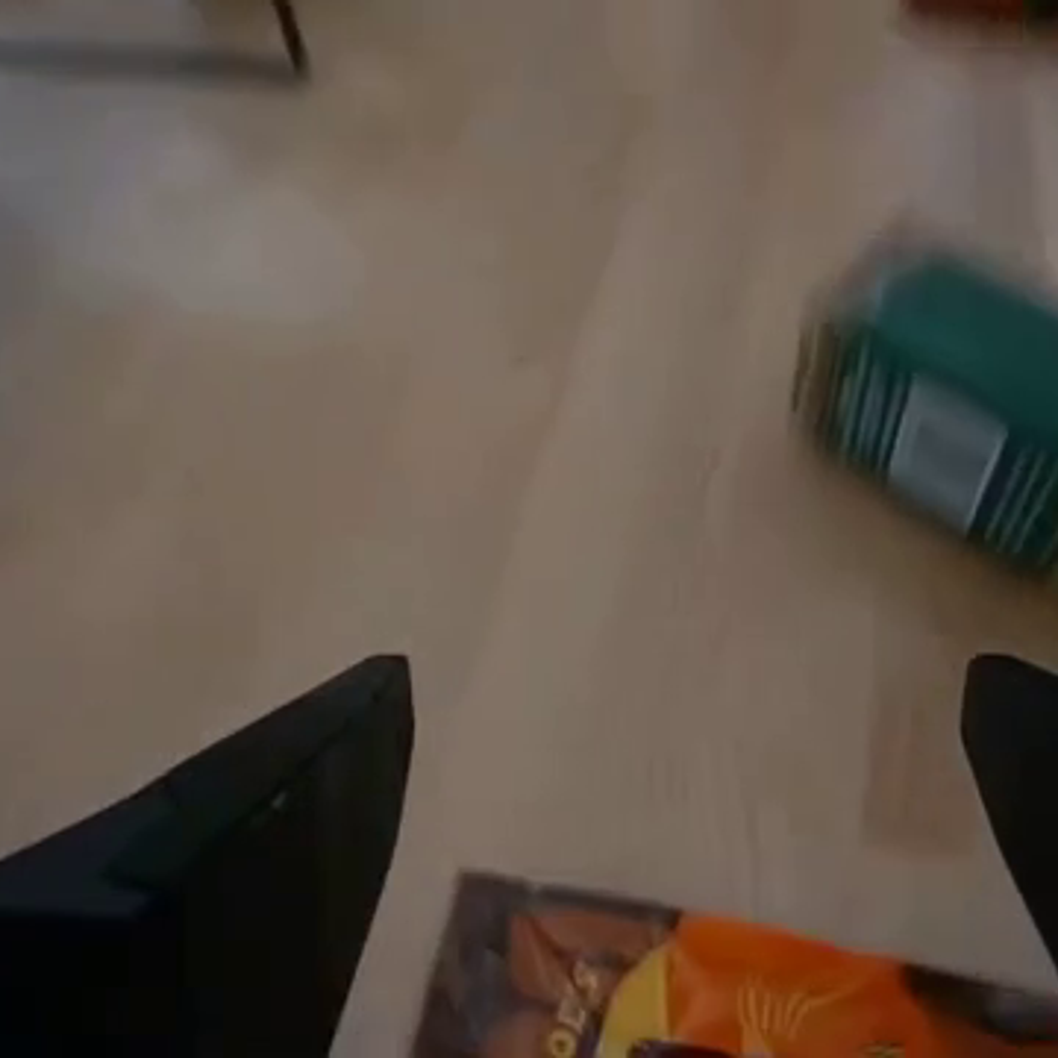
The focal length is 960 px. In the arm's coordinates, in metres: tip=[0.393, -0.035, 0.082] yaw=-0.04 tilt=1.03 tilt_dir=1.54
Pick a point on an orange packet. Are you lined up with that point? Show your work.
Orange packet: at (747, 985)
Going straight down, the gripper lands at: (669, 919)
Offset right in the image ≈ 0.013 m
Offset up in the image ≈ -0.011 m
Image right, in the arm's axes = (cos(yaw), sin(yaw)) = (cos(-0.04), sin(-0.04)) = (0.999, -0.040)
Image up, in the arm's axes = (-sin(yaw), cos(yaw)) = (0.040, 0.999)
Move = offset right × image right + offset up × image up = 0.013 × (0.999, -0.040) + (-0.011) × (0.040, 0.999) = (0.013, -0.012) m
Target = tip + move = (0.393, -0.035) + (0.013, -0.012) = (0.406, -0.047) m
Distance to move = √(0.013² + (-0.012)²) = 0.018 m
Lined up (within 0.02 m)? 0.018 < 0.02, so yes
